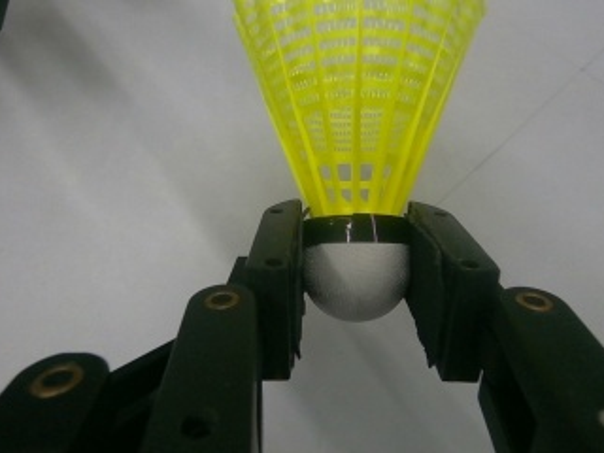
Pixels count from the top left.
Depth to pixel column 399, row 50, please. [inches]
3.0 inches
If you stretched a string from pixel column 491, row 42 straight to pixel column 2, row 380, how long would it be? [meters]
0.235 meters
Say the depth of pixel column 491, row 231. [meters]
0.148 meters
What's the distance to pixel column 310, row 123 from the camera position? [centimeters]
8.3 centimeters
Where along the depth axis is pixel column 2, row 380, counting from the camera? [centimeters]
14.0 centimeters
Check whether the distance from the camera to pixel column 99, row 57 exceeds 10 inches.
no
